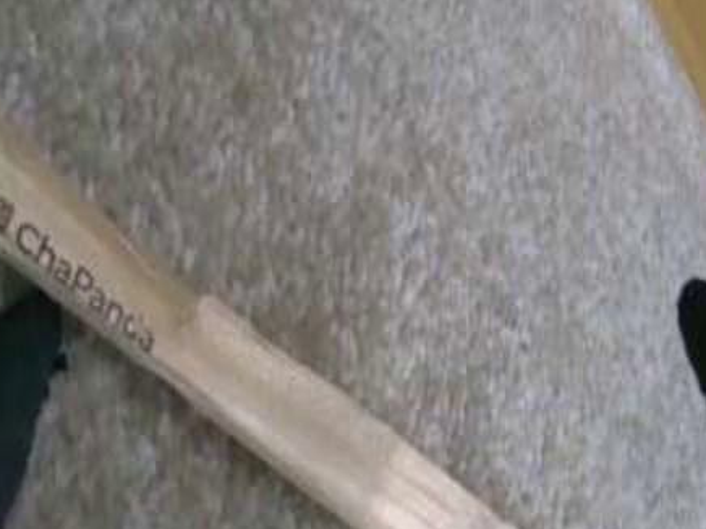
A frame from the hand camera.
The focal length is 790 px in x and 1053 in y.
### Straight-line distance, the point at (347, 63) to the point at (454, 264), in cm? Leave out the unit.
4.5

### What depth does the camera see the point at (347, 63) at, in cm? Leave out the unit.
18.8

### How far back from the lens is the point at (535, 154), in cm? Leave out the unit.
24.7

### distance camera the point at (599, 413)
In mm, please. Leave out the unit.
234

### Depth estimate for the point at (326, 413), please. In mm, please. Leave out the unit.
130

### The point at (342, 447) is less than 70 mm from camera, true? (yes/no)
no

